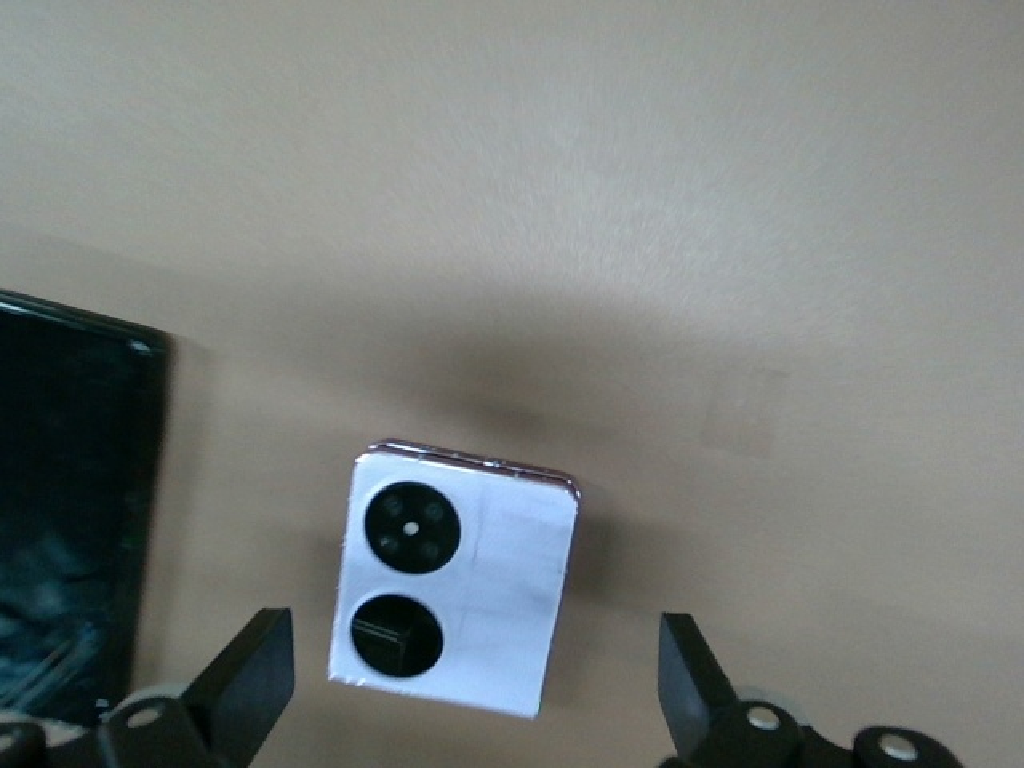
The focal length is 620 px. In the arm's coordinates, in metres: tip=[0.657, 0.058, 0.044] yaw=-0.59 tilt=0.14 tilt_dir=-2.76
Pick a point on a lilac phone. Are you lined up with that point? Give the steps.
Lilac phone: at (453, 583)
Going straight down, the gripper lands at: (492, 566)
Offset right in the image ≈ -0.013 m
Offset up in the image ≈ -0.006 m
Image right, in the arm's axes = (cos(yaw), sin(yaw)) = (cos(-0.59), sin(-0.59)) = (0.831, -0.556)
Image up, in the arm's axes = (-sin(yaw), cos(yaw)) = (0.556, 0.831)
Move = offset right × image right + offset up × image up = -0.013 × (0.831, -0.556) + (-0.006) × (0.556, 0.831) = (-0.014, 0.002) m
Goal = tip + move = (0.657, 0.058) + (-0.014, 0.002) = (0.643, 0.060) m
Distance to move = √((-0.014)² + 0.002²) = 0.014 m
Lined up (within 0.02 m)? 0.014 < 0.02, so yes
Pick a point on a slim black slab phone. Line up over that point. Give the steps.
Slim black slab phone: at (74, 528)
Going straight down, the gripper lands at: (492, 566)
Offset right in the image ≈ -0.150 m
Offset up in the image ≈ 0.006 m
Image right, in the arm's axes = (cos(yaw), sin(yaw)) = (cos(-0.59), sin(-0.59)) = (0.831, -0.556)
Image up, in the arm's axes = (-sin(yaw), cos(yaw)) = (0.556, 0.831)
Move = offset right × image right + offset up × image up = -0.150 × (0.831, -0.556) + 0.006 × (0.556, 0.831) = (-0.121, 0.088) m
Goal = tip + move = (0.657, 0.058) + (-0.121, 0.088) = (0.536, 0.146) m
Distance to move = √((-0.121)² + 0.088²) = 0.150 m
Lined up before moving (within 0.02 m)? 0.150 ≥ 0.02, so no
